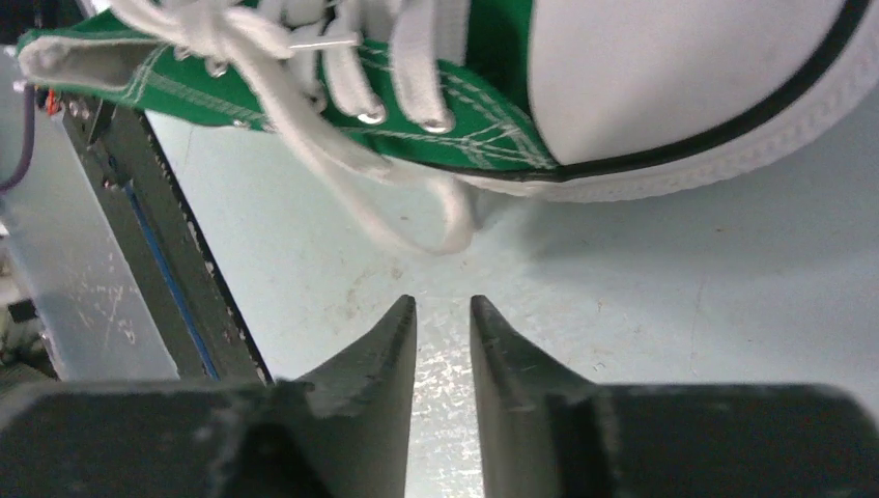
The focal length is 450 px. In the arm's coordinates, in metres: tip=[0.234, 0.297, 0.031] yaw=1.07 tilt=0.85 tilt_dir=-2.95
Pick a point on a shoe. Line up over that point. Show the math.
Shoe: pixel (599, 99)
Spot straight below the gripper: (478, 283)
Gap right in the picture: about 0.054 m
Gap up in the picture: about 0.062 m
Picture right, in the arm's axes = (cos(yaw), sin(yaw)) = (cos(1.07), sin(1.07)) = (0.480, 0.877)
Picture up, in the arm's axes = (-sin(yaw), cos(yaw)) = (-0.877, 0.480)
Move = gap right * picture right + gap up * picture up = 0.054 * (0.480, 0.877) + 0.062 * (-0.877, 0.480) = (-0.028, 0.077) m
New position = tip + move = (0.234, 0.297) + (-0.028, 0.077) = (0.206, 0.374) m
Length of the move = sqrt((-0.028)^2 + 0.077^2) = 0.082 m
Already lined up (within 0.02 m)? 0.082 >= 0.02, so no
